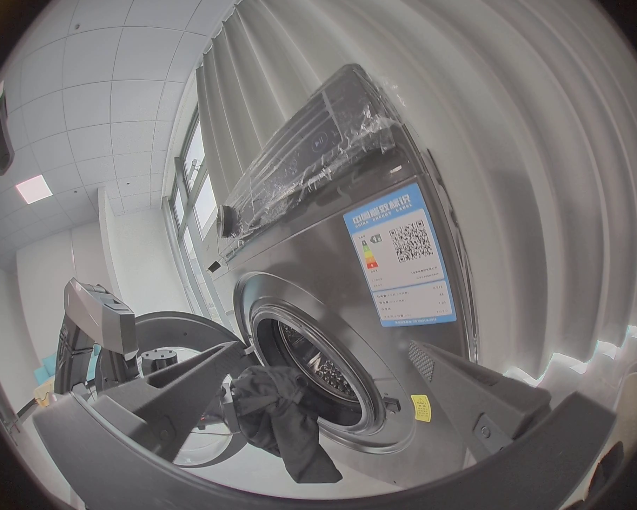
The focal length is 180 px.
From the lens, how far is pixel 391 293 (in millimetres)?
145

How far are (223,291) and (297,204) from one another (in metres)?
0.386

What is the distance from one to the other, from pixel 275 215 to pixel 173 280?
13.359 ft

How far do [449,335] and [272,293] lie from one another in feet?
0.803

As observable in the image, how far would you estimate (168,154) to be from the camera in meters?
2.106

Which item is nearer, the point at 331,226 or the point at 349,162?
the point at 349,162

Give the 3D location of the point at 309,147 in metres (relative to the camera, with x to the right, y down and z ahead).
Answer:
(-0.008, -0.096, 0.149)

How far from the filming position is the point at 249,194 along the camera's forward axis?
0.776 feet

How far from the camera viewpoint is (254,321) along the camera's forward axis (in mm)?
372

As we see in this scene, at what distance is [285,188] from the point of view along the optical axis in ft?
0.580

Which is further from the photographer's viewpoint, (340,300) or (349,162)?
(340,300)

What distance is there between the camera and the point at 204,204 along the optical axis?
2149mm

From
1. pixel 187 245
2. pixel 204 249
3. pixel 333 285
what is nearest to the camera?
pixel 333 285

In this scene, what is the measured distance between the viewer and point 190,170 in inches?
76.20

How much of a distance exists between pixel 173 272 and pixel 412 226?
4.235 m

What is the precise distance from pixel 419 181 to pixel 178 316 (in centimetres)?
52.0

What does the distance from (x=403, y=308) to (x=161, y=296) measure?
4.169 meters

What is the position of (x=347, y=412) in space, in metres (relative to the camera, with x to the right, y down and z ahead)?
(0.065, 0.362, 0.336)

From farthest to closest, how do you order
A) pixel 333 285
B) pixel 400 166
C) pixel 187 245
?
pixel 187 245
pixel 333 285
pixel 400 166

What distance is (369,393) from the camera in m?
0.212

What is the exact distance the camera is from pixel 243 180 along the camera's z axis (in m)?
0.253

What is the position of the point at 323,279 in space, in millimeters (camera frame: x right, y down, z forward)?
(5, 26, 191)

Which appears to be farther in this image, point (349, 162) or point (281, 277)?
point (281, 277)
